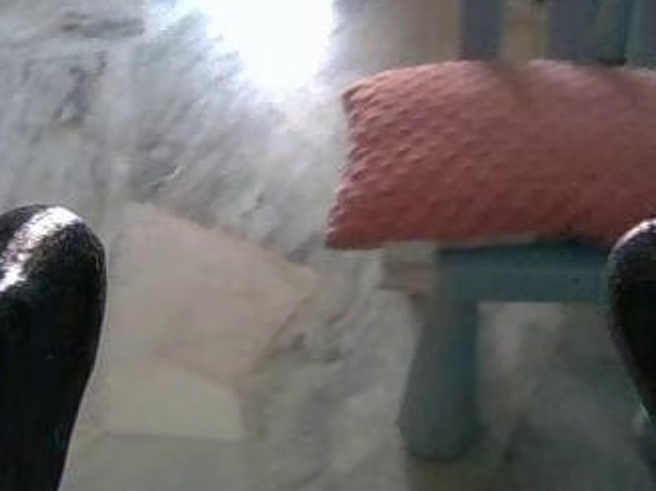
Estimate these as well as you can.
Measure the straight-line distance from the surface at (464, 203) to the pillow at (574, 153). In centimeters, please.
Estimated: 10.2cm.
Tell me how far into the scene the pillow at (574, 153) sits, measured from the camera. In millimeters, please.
689mm from the camera.
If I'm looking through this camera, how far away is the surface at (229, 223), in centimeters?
121.6cm, roughly.
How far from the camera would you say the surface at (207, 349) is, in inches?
41.4in or so.
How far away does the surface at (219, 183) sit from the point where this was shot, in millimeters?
Maybe 1280mm.
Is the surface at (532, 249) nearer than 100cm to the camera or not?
Yep
